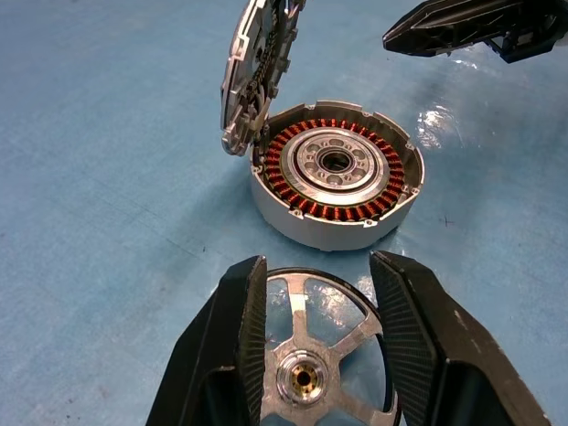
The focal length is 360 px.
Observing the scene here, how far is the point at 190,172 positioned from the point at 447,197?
0.15m

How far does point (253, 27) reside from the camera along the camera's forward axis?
12.9 cm

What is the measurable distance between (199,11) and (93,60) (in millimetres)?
103

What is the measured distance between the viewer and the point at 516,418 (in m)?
0.05

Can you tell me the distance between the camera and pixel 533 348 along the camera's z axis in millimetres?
170

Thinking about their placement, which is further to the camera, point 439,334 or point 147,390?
point 147,390

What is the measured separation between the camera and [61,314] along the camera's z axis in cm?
16.0

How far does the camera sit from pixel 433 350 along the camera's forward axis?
0.203 ft

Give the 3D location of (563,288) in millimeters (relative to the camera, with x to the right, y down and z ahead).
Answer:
(150, 40, 191)

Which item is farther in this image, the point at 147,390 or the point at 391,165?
the point at 391,165

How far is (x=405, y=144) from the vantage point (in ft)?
0.65

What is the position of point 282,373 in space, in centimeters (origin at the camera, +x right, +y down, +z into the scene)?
(-0.1, 6.1, 13.5)

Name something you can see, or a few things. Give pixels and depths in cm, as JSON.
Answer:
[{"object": "spoked rotor", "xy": [316, 360], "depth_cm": 13.8}]

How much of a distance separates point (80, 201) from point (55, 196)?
1.5 centimetres

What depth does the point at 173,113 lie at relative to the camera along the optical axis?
0.24 metres

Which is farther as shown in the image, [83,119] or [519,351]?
[83,119]

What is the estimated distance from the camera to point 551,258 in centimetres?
20.1

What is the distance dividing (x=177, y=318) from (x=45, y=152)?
5.31 inches
